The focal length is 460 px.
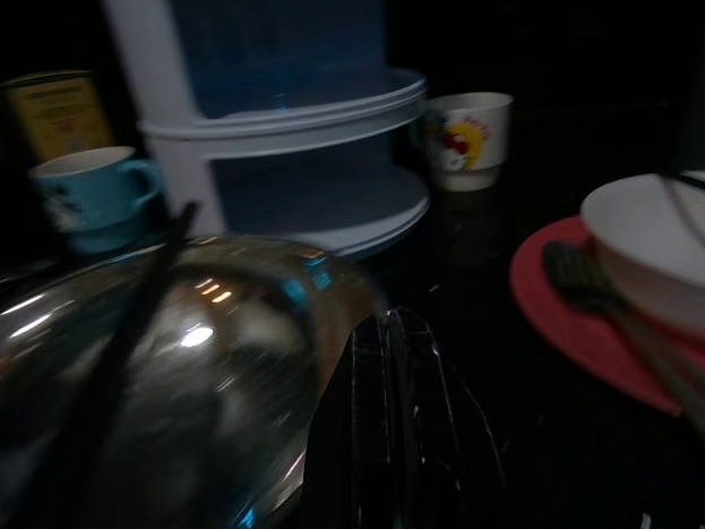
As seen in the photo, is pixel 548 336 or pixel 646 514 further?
pixel 548 336

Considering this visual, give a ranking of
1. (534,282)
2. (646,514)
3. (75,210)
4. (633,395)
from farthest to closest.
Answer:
1. (75,210)
2. (534,282)
3. (633,395)
4. (646,514)

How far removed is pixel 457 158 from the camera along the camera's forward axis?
0.439m

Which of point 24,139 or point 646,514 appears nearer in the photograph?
point 646,514

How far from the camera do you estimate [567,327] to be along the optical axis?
0.790ft

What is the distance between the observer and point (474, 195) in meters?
0.448

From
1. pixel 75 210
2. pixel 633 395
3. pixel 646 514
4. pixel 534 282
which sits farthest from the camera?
pixel 75 210

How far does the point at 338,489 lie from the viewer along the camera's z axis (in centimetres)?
6.4

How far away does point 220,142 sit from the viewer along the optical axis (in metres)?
0.308

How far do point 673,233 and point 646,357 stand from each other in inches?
4.15

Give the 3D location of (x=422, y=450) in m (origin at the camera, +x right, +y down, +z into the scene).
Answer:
(0.010, 0.027, 0.066)

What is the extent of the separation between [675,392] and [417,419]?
7.04 inches

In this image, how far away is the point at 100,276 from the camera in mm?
232

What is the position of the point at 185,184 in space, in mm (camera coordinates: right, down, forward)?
(-119, -58, 328)

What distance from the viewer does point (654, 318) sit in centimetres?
23.0

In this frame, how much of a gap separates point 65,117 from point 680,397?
53.0 cm

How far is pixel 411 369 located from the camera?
0.080 meters

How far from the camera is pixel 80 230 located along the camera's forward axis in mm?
408

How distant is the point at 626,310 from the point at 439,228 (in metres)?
0.178

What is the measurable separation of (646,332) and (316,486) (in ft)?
0.729

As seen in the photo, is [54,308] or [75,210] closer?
[54,308]

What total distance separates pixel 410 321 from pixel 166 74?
0.905 feet

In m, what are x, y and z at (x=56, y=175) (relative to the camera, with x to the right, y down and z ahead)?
(-0.245, -0.074, 0.379)
